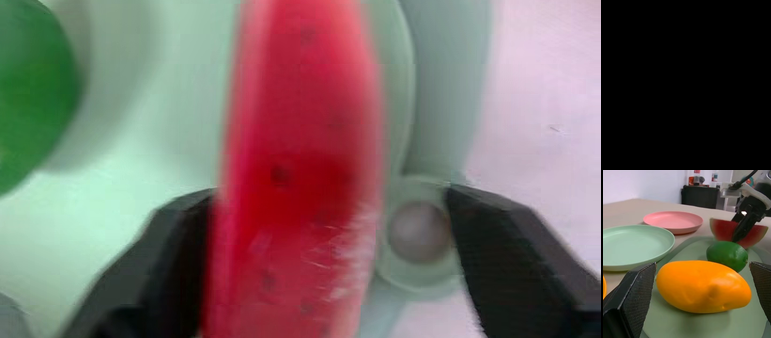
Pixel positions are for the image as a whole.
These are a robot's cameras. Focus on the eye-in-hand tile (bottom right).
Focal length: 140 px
At its longest, the mango at pixel (702, 287) measures roughly 10 cm.
From the image, the width of the mango at pixel (702, 287) is estimated at 6 cm.
From the lens, the mango at pixel (702, 287) is about 14 cm away.
